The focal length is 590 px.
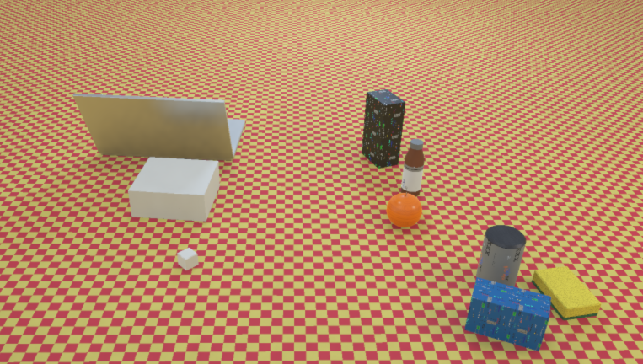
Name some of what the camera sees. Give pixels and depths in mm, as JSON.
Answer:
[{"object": "bottle", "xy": [413, 168], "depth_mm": 1375}, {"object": "cube", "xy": [187, 259], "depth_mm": 1135}, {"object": "box", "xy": [174, 189], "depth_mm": 1273}, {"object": "can", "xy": [501, 254], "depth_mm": 1080}]

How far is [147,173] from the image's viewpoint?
1328 mm

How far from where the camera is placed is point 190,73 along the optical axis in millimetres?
2067

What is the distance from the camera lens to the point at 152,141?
1.480 metres

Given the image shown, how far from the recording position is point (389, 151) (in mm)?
1515

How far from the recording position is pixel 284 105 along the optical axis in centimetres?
185.7

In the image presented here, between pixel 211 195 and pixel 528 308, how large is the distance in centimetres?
71.2

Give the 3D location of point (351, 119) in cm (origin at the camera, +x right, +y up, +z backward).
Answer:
(9.1, 18.9, -178.9)

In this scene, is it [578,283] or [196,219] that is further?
[196,219]

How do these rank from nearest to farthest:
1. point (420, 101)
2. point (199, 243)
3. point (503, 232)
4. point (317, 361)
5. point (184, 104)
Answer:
point (317, 361), point (503, 232), point (199, 243), point (184, 104), point (420, 101)

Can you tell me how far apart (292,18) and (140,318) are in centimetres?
198.3

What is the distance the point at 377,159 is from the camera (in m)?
1.524

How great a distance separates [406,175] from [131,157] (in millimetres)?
703

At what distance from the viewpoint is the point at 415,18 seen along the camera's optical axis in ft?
9.254

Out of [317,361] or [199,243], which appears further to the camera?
[199,243]

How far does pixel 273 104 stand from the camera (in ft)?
6.118

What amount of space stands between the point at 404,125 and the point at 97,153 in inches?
33.96

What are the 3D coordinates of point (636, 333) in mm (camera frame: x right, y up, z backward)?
(555, -267, -1047)
